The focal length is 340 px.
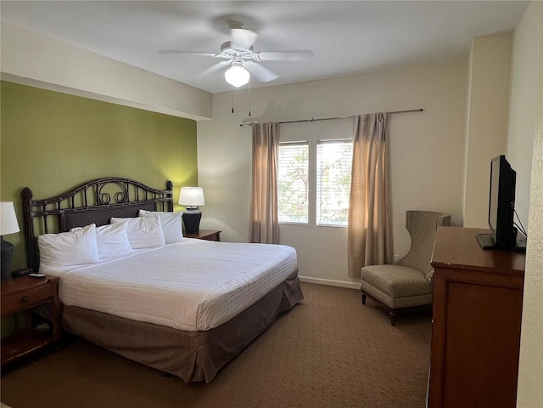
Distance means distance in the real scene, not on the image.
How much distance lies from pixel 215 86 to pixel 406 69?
2.53 m

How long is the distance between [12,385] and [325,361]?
2374 mm

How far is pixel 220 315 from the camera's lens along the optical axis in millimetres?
2455

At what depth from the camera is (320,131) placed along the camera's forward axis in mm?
4496

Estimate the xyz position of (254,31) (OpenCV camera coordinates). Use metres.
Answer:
(-0.15, -1.46, 2.84)

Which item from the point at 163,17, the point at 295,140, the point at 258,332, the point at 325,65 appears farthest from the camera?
the point at 295,140

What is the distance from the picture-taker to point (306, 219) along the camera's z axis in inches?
186

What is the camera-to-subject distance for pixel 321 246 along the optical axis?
4.64 m

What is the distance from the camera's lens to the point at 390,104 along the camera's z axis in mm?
4109

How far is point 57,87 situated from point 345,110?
3222 millimetres

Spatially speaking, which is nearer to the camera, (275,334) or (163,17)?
(163,17)

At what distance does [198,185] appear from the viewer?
546 centimetres

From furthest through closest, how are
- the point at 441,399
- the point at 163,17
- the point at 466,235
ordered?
the point at 163,17, the point at 466,235, the point at 441,399

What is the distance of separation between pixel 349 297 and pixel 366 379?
5.50 ft

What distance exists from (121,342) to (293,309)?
1867 millimetres

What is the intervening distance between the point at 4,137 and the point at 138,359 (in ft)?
7.37

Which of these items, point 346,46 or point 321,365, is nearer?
point 321,365

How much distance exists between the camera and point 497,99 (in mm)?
3039

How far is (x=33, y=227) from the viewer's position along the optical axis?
3.17m

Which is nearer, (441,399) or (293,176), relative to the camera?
(441,399)

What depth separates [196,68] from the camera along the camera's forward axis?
3904 millimetres

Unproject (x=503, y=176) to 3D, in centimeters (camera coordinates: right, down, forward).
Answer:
(109, -13, 158)

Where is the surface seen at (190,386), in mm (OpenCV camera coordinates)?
(-590, 1325, 2441)
